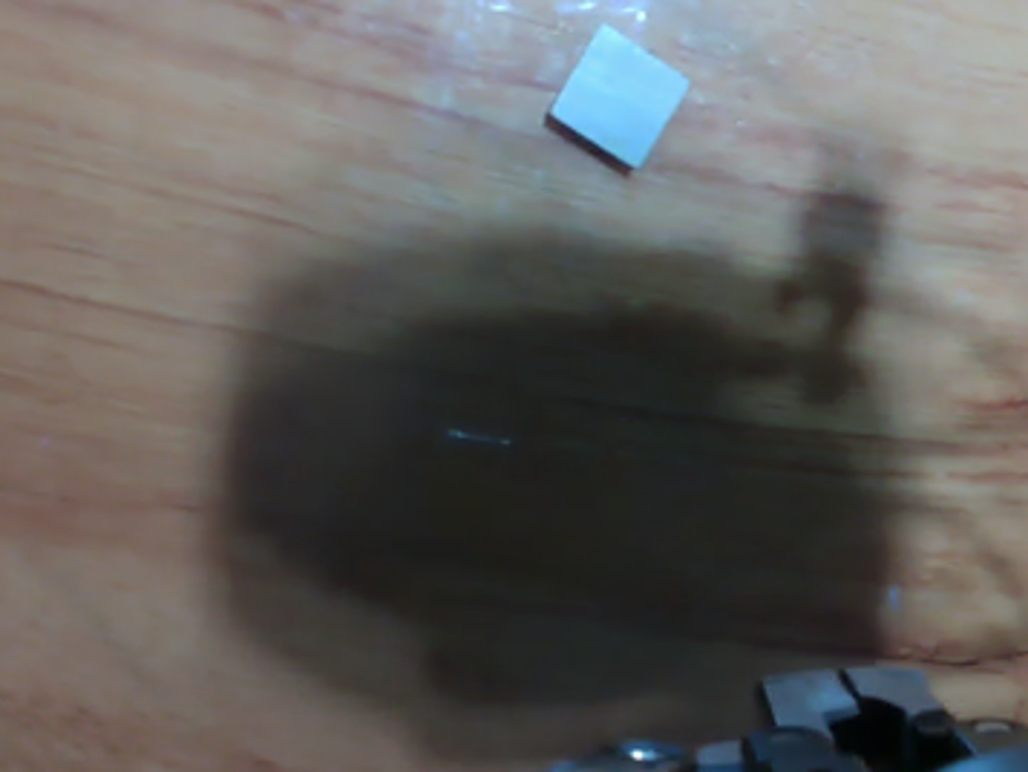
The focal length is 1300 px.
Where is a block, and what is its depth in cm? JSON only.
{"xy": [620, 96], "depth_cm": 36.6}
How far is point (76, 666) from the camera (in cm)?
43.1
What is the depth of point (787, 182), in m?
0.403
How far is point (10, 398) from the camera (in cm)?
40.6
